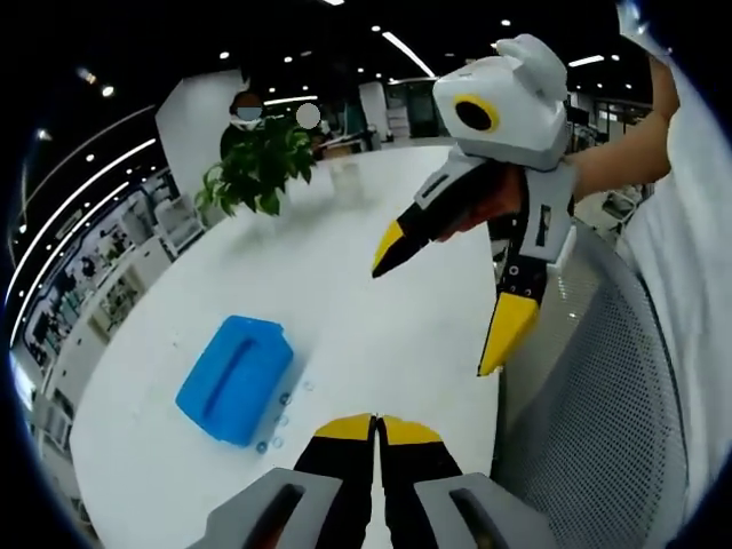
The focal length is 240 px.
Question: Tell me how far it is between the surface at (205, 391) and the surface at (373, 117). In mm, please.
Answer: roughly 6102 millimetres

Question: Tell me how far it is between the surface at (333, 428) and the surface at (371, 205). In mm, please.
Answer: roughly 657 millimetres

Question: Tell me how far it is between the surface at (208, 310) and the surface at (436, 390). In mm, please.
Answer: roughly 489 millimetres

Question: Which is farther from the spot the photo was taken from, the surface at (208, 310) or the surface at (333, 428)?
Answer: the surface at (208, 310)

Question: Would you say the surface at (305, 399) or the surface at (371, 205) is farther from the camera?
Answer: the surface at (371, 205)

